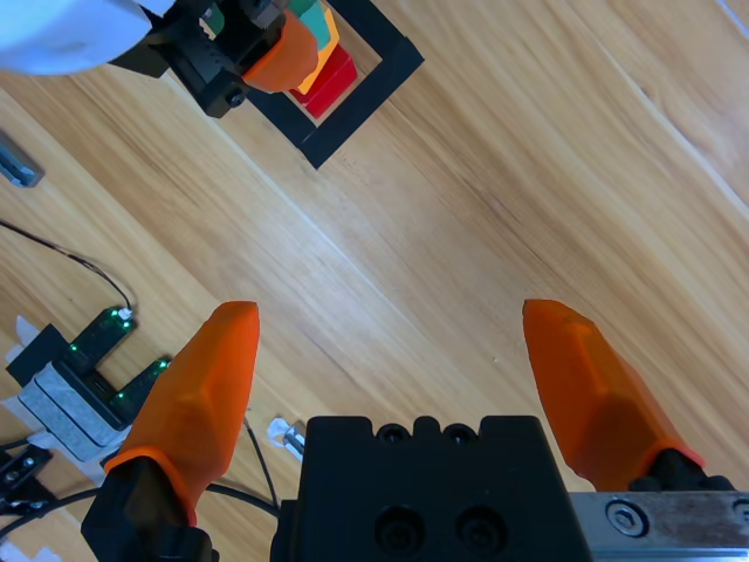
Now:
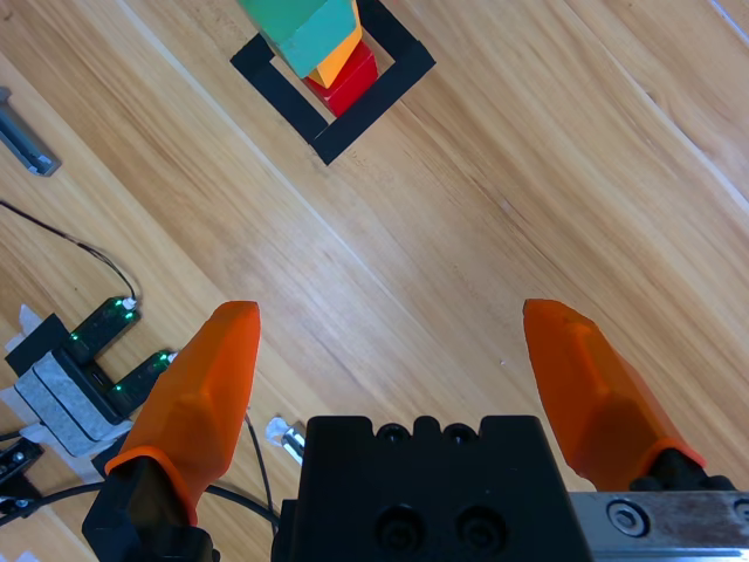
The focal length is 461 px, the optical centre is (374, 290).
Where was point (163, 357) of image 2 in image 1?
[162, 365]
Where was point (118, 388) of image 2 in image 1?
[121, 395]
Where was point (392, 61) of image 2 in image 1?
[379, 59]
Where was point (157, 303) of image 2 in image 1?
[153, 312]
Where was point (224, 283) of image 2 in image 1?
[218, 290]
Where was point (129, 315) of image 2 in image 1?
[126, 325]
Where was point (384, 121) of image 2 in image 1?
[373, 121]
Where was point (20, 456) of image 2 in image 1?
[30, 461]
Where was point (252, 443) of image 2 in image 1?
[252, 444]
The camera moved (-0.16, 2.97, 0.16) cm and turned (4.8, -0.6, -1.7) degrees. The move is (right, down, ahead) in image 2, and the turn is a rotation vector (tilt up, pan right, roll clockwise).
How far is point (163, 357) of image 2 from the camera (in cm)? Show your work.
Same point in image 1: (162, 365)
Lens distortion: small
Without the rotation = (162, 365) rotated by (-4.8, 0.6, 1.7) degrees = (162, 398)
Shift in y = 398 - 357 = 41 px
Pixels from centre = 398 - 290 = 108 px
Depth = (focal length * move down - pixels from centre * move ahead) / shift = (461 * 2.97 - 108 * 0.16) / 41 = (1369.17 - 17.28) / 41 = 1351.89 / 41 = 33.0 cm
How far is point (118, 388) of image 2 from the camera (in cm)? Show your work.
Same point in image 1: (121, 395)
Lens distortion: small
Without the rotation = (121, 395) rotated by (-4.8, 0.6, 1.7) degrees = (118, 428)
Shift in y = 428 - 388 = 40 px
Pixels from centre = 428 - 290 = 138 px
Depth = (focal length * move down - pixels from centre * move ahead) / shift = (461 * 2.97 - 138 * 0.16) / 40 = (1369.17 - 22.08) / 40 = 1347.09 / 40 = 33.7 cm
